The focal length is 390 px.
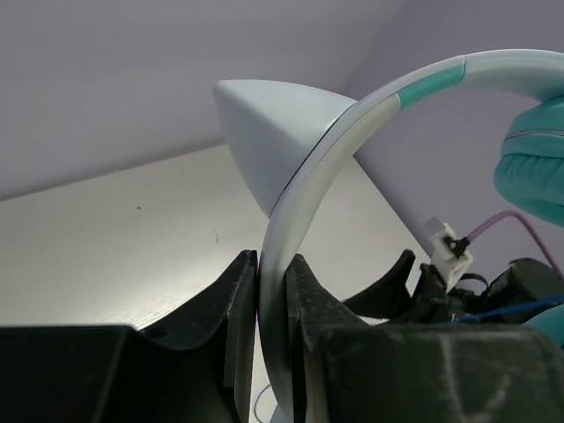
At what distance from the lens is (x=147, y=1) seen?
1.540ft

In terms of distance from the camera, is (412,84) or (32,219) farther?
(32,219)

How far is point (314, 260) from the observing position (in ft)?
2.554

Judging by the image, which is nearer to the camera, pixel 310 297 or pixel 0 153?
pixel 310 297

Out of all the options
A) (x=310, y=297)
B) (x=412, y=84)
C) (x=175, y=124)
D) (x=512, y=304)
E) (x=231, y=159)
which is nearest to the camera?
(x=310, y=297)

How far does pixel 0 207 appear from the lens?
58.7cm

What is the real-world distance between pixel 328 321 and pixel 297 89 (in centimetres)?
8.6

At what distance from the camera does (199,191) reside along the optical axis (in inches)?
29.56

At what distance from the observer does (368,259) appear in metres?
0.840

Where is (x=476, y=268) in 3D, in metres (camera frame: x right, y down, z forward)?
(0.439, 0.129, 0.872)

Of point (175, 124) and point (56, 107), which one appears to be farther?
point (175, 124)

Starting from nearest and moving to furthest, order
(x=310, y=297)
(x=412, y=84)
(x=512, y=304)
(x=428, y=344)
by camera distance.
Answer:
(x=428, y=344) → (x=310, y=297) → (x=412, y=84) → (x=512, y=304)

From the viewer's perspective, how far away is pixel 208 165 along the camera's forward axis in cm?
79.3

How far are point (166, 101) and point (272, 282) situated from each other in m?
0.584

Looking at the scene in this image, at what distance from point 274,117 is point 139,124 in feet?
1.898

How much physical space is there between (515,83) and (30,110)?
1.812 ft

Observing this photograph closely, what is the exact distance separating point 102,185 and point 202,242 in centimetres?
19.6

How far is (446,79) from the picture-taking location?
120 mm

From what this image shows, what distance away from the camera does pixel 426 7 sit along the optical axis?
776mm

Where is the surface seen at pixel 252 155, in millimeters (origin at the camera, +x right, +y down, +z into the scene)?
(-10, -19, 133)

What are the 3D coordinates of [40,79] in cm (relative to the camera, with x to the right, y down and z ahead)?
(-29.0, -15.9, 47.1)

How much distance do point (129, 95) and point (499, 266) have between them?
31.29 inches

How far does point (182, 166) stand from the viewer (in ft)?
2.517
